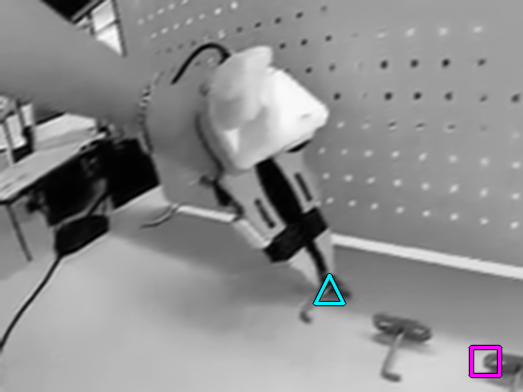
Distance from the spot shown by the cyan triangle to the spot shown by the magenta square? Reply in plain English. Roughly 6.1 inches.
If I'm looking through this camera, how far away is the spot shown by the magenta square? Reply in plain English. It's roughly 8.4 inches from the lens.
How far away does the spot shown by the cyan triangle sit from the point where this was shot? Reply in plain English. Somewhere near 13.6 inches.
